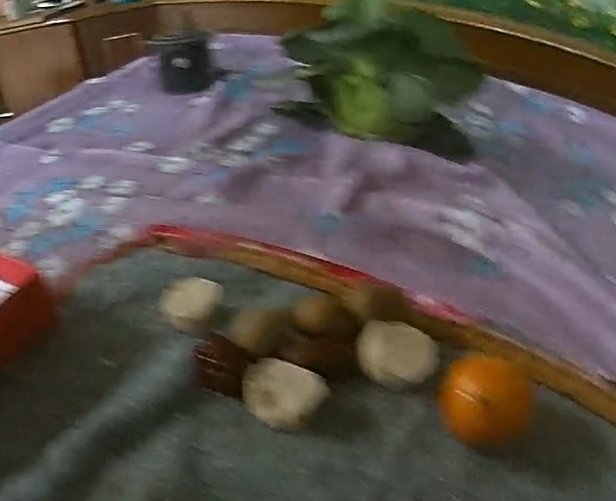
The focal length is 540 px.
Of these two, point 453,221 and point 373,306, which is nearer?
point 373,306

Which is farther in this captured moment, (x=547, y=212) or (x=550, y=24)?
(x=550, y=24)

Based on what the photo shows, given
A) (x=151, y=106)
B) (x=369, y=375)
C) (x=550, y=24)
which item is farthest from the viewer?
(x=550, y=24)

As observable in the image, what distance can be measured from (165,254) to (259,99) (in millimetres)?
274

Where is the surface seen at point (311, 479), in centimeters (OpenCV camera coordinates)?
(0.3, 8.1, 18.0)

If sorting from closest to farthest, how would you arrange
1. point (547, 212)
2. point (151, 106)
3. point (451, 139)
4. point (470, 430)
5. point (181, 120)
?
1. point (470, 430)
2. point (547, 212)
3. point (451, 139)
4. point (181, 120)
5. point (151, 106)

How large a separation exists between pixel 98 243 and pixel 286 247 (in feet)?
0.382

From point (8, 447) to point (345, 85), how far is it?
0.343m

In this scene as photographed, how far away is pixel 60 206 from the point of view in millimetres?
353

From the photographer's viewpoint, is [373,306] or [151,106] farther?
[151,106]

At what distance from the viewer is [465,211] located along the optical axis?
1.057 feet

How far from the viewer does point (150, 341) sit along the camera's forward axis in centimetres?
23.3

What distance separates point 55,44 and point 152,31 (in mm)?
290

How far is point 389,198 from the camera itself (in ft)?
1.128

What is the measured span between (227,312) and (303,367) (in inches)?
2.02

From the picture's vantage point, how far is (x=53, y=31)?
138.8cm

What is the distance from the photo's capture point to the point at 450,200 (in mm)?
344

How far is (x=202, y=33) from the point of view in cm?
52.9

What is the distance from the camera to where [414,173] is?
1.206 feet

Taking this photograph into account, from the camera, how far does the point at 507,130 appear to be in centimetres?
47.9

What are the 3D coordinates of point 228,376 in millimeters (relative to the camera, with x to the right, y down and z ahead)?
(-31, 50, 206)

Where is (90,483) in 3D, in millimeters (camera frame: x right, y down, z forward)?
(-79, 84, 171)

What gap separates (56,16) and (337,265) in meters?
1.545
